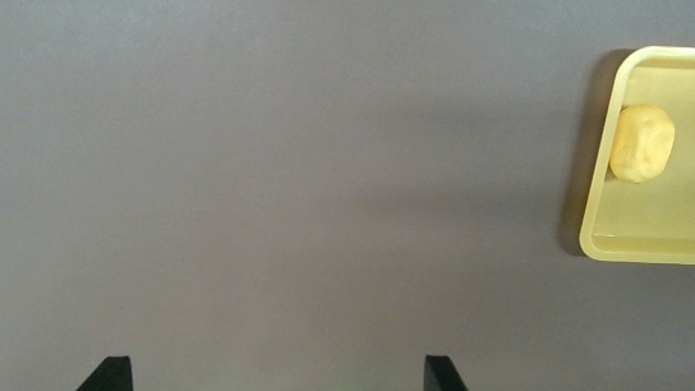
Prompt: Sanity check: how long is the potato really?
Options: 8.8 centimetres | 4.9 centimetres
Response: 8.8 centimetres

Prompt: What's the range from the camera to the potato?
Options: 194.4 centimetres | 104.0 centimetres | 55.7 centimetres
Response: 55.7 centimetres

